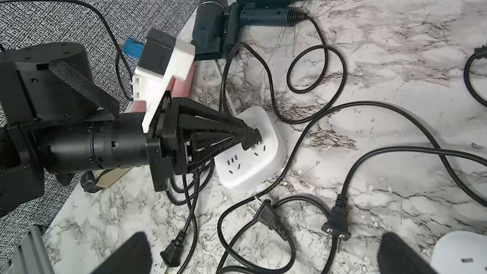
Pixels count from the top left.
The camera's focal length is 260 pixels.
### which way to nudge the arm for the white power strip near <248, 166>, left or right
left

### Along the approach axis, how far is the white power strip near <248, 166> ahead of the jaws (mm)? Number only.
211

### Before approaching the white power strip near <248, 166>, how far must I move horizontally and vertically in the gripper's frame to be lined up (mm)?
left 25, down 137

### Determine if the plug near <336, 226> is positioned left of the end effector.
no

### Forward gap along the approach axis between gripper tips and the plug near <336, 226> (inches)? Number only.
4.8

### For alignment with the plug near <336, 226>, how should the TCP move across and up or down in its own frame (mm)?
right 70, down 136

